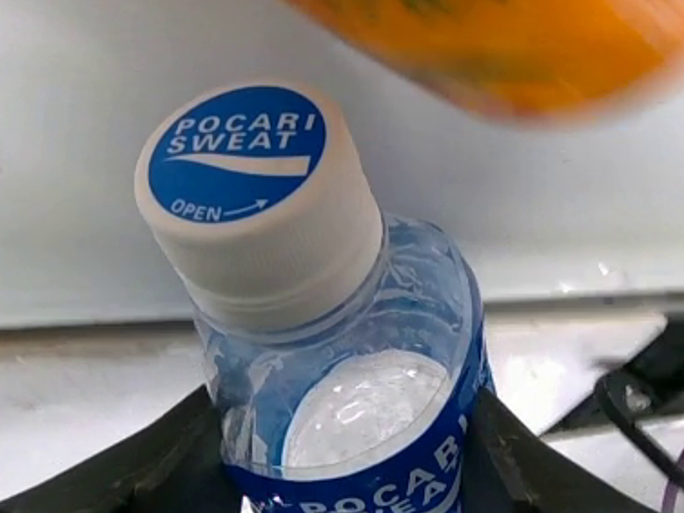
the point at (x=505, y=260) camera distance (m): 0.211
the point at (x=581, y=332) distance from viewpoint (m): 0.253
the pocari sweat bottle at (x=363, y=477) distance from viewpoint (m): 0.111
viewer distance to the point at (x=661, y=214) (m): 0.217
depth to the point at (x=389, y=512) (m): 0.119
